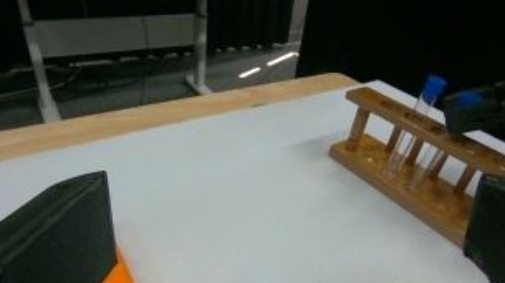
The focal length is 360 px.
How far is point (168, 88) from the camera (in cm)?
194.0
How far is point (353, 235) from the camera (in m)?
0.333
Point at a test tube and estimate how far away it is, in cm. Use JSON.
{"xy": [434, 86], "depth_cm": 33.1}
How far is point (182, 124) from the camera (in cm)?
45.6
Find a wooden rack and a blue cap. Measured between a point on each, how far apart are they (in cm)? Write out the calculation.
Wooden rack: at (439, 202), depth ≈ 36.7 cm
Blue cap: at (467, 98), depth ≈ 30.9 cm
Gap in the image plane ≈ 9.5 cm
Depth gap = 36.7 − 30.9 = 5.8 cm
Total distance = √(gap in the image plane² + depth gap²) = √(9.5² + 5.8²) = 11.1 cm
